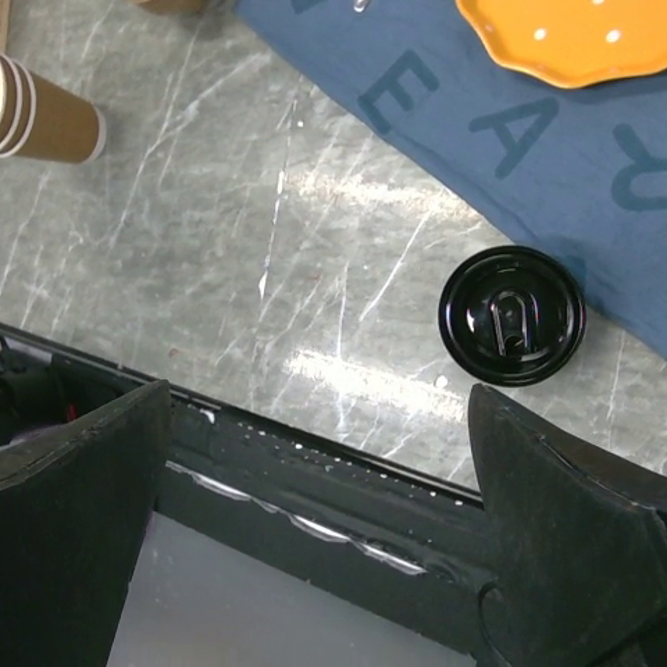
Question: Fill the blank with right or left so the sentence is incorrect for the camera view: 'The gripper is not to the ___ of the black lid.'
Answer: Left.

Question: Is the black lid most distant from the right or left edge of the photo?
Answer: Left.

